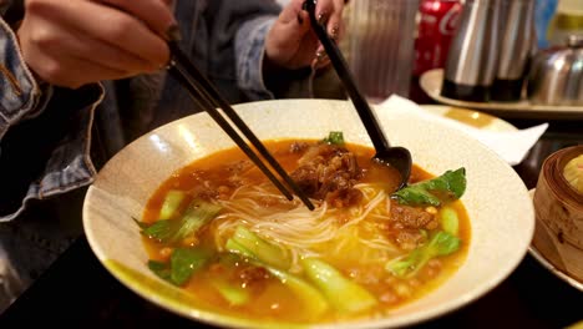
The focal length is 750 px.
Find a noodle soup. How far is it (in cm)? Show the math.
Position in the image: (302, 244)
Edges: (142, 232), (469, 234)
Apparent span = √((469 − 142)² + (234 − 232)²) = 327 px
True span ≈ 18.7 cm
Distance = focal length × true span ÷ apparent span = 750 × 18.7 ÷ 327 = 42.9 cm
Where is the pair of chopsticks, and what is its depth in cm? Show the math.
Position in the image: (217, 101)
Edges: (168, 41), (310, 209)
Apparent span = √((310 − 168)² + (209 − 41)²) = 220 px
True span ≈ 11.5 cm
Distance = focal length × true span ÷ apparent span = 750 × 11.5 ÷ 220 = 39.2 cm
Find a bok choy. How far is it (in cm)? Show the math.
Position in the image: (424, 254)
Edges: (391, 272), (456, 237)
Apparent span = √((456 − 391)² + (272 − 237)²) = 74 px
True span ≈ 4.0 cm
Distance = focal length × true span ÷ apparent span = 750 × 4.0 ÷ 74 = 40.5 cm
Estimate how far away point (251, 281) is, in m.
0.393
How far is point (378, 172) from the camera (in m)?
0.504
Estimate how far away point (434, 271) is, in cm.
39.9
